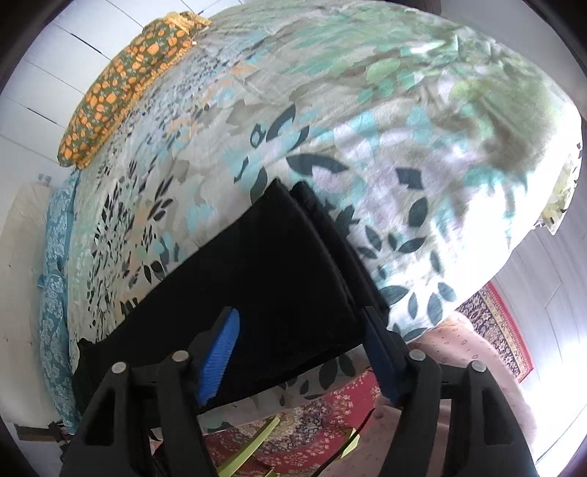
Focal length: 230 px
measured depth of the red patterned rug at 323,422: 517 mm
